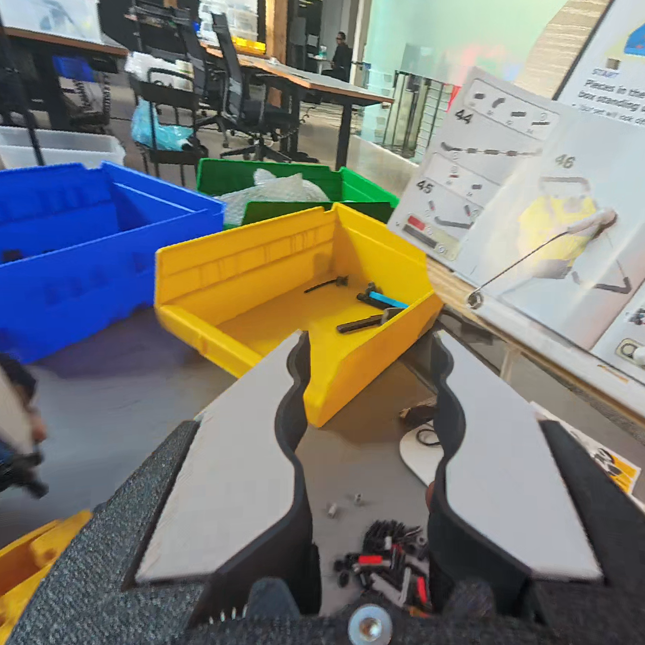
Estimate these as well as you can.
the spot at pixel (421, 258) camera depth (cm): 53.4
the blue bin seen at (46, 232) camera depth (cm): 58.9
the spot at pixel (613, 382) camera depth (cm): 19.9
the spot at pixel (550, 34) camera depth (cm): 28.4
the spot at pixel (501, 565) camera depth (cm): 5.6
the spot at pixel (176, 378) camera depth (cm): 41.5
